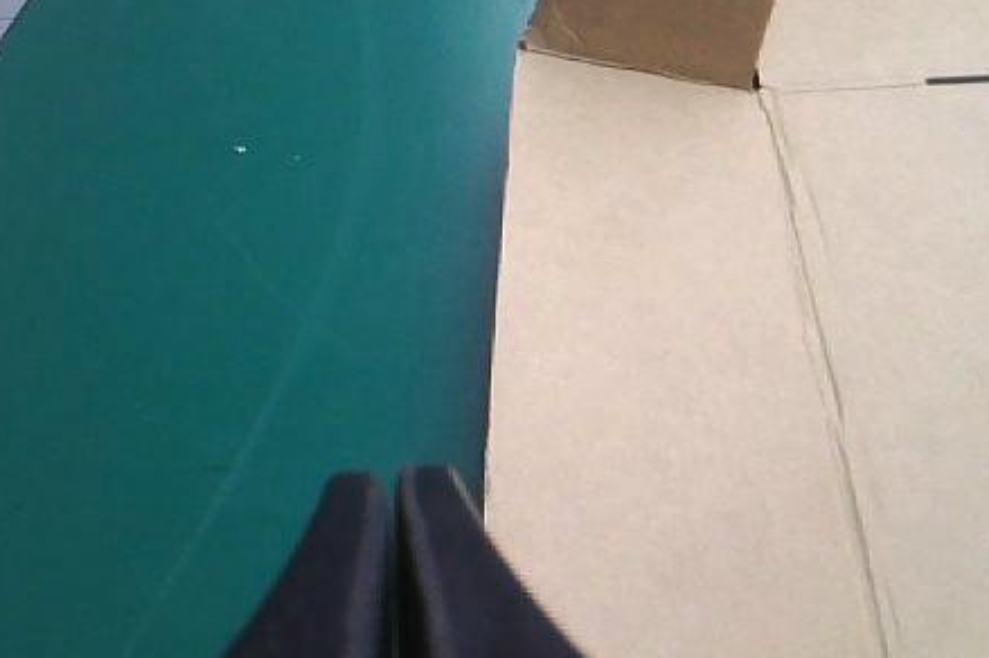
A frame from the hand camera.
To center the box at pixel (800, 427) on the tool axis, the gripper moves 12.4 centimetres right and 9.0 centimetres down.
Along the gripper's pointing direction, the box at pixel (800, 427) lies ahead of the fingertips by 18.7 centimetres.
